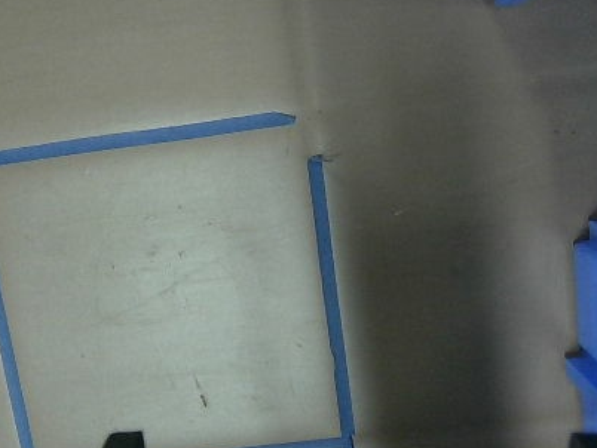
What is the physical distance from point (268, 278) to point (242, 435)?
0.390 feet

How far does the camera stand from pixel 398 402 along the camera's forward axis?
48.7cm

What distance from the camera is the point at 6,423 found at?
0.501 m

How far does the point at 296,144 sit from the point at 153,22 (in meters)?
0.123

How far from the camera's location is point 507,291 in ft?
1.544

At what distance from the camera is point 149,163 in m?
0.465

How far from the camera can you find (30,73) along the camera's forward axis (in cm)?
45.8

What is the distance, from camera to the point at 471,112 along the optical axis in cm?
45.2

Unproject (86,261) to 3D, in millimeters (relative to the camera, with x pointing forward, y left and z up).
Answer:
(479, 148, -27)

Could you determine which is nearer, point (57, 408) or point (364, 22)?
point (364, 22)

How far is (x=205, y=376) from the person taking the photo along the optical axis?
0.489 m

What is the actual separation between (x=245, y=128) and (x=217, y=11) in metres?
0.078

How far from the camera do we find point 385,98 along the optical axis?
0.452m

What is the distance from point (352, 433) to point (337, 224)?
15.3cm

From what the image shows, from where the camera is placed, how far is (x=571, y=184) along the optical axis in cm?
45.7

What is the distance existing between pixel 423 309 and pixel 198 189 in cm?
17.6

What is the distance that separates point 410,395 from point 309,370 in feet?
0.241

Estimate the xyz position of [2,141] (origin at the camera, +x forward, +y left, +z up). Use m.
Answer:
(0.466, 0.202, 0.056)

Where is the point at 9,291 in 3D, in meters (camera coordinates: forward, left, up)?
(0.484, 0.205, -0.048)
